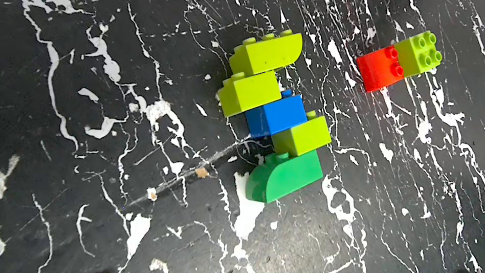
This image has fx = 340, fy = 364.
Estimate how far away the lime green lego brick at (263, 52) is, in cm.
24.0
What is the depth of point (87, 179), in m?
0.20
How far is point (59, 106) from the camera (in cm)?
19.5
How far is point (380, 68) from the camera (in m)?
0.30
